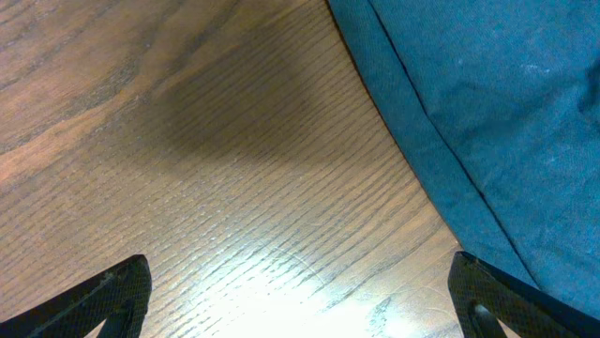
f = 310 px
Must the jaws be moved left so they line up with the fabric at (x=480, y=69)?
Nope.

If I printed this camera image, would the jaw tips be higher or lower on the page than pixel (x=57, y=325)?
Higher.

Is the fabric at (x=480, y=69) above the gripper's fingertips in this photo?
Yep.

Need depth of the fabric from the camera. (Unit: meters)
Around 0.181 metres.

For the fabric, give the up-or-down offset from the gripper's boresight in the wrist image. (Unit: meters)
0.050 metres up.

